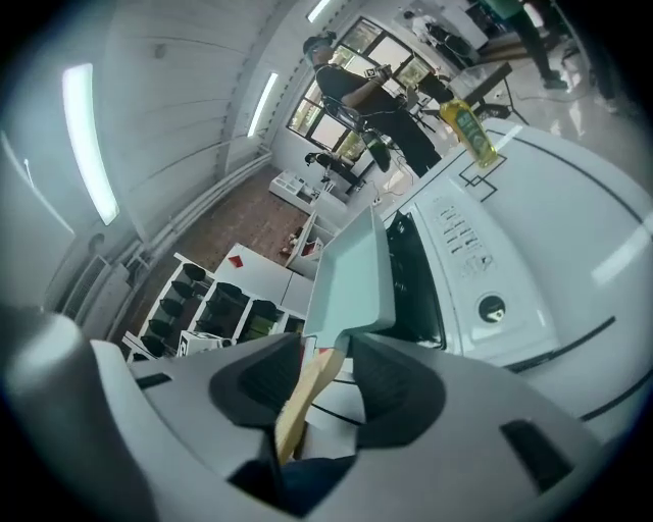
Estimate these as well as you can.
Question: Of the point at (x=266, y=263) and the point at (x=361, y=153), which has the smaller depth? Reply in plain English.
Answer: Comparing how far the point at (x=266, y=263) and the point at (x=361, y=153) are from the camera, the nearer is the point at (x=266, y=263).

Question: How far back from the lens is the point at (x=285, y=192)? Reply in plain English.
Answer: Measured from the camera, the point at (x=285, y=192) is 3.28 meters away.

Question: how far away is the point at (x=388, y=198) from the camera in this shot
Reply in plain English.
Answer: The distance from the camera to the point at (x=388, y=198) is 2.08 meters.

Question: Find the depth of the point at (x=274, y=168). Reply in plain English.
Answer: Looking through the camera, the point at (x=274, y=168) is about 3.88 meters away.

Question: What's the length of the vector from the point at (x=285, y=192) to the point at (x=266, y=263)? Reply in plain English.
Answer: The point at (x=285, y=192) and the point at (x=266, y=263) are 2.12 meters apart.

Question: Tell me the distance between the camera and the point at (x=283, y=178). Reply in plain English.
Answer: Relative to the camera, the point at (x=283, y=178) sits at a depth of 3.37 meters.

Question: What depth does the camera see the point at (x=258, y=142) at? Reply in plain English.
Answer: The z-distance from the camera to the point at (x=258, y=142) is 3.18 meters.

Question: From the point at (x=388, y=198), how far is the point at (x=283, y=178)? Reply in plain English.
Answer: Measured point to point, the point at (x=388, y=198) and the point at (x=283, y=178) are 2.54 meters apart.

